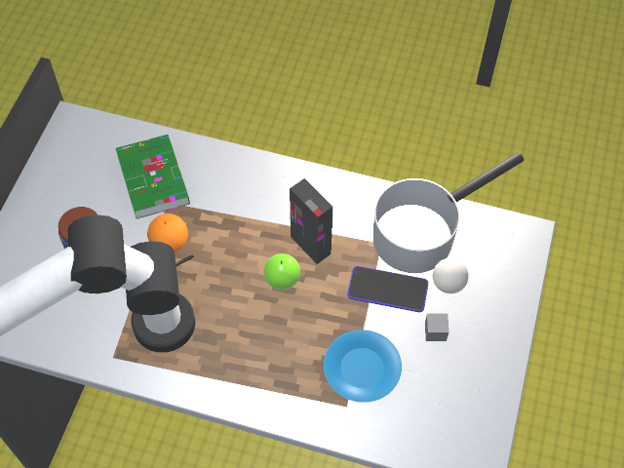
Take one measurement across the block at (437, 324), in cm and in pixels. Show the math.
Actual size ~ 5.3 cm
Edges: (437, 313), (437, 340)
Size in pixels = 340 - 313 = 27 px
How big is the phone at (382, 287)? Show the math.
Actual size ~ 15.3 cm
Edges: (350, 281), (426, 296)
Size in pixels = sqrt((426 - 350)**2 + (296 - 281)**2) = 77 px
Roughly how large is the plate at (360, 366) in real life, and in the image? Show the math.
Actual size ~ 14.7 cm
Edges: (324, 366), (401, 366)
Size in pixels = 401 - 324 = 77 px
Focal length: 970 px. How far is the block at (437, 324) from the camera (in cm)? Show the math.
Depth = focal length * actual size / size in pixels = 970 * 5.3 / 27 = 190.4 cm
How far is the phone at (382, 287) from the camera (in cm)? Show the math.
Depth = focal length * actual size / size in pixels = 970 * 15.3 / 77 = 192.7 cm
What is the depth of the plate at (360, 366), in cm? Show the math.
Depth = focal length * actual size / size in pixels = 970 * 14.7 / 77 = 185.2 cm
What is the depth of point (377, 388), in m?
1.836
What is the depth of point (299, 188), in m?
1.858
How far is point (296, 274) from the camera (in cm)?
191.6
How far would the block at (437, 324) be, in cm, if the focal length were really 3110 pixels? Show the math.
Depth = focal length * actual size / size in pixels = 3110 * 5.3 / 27 = 610.5 cm
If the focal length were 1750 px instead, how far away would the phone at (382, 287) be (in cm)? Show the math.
Depth = focal length * actual size / size in pixels = 1750 * 15.3 / 77 = 347.7 cm
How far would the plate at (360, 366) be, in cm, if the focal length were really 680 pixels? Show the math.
Depth = focal length * actual size / size in pixels = 680 * 14.7 / 77 = 129.8 cm
